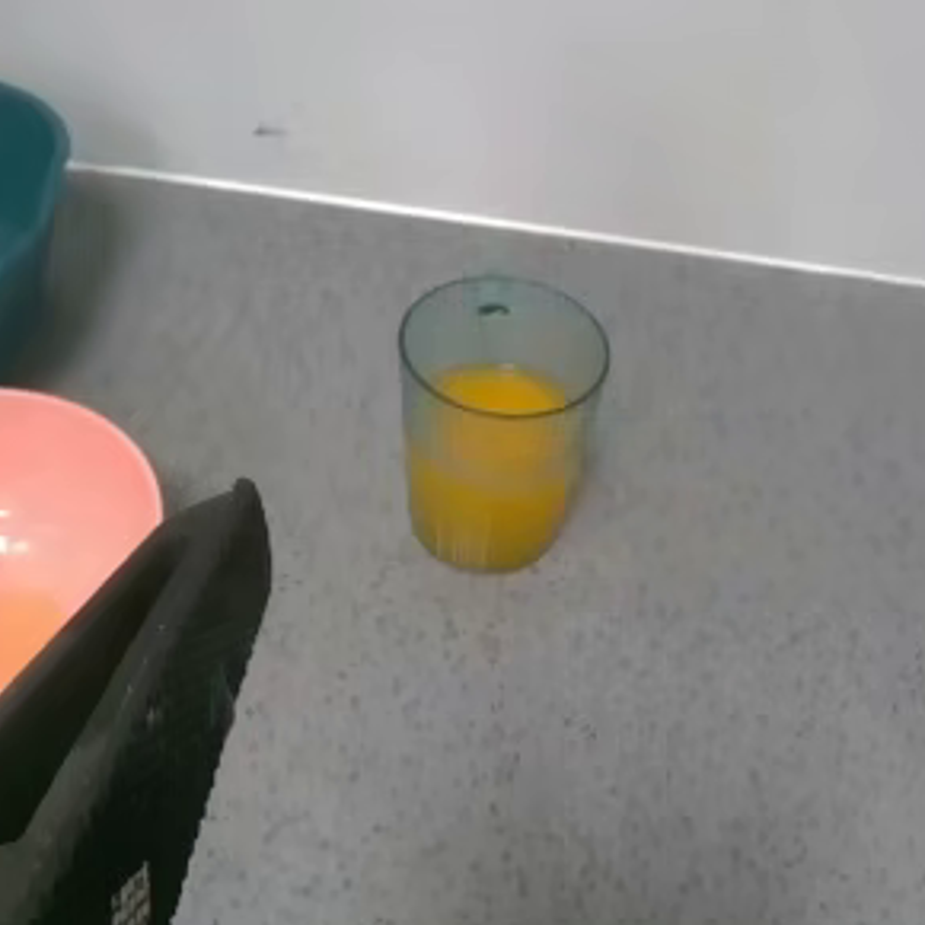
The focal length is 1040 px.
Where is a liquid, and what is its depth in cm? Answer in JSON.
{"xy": [489, 464], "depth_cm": 41.0}
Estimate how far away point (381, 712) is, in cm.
42.7
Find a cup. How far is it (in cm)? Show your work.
Location: (505, 346)
Edges: (503, 279), (503, 569)
Apparent size = 569 - 279 = 290 px
True size: about 12.5 cm
Distance from the camera = focal length * true size / apparent size = 1040 * 12.5 / 290 = 44.8 cm
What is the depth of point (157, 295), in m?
0.562
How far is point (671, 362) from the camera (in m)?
0.581
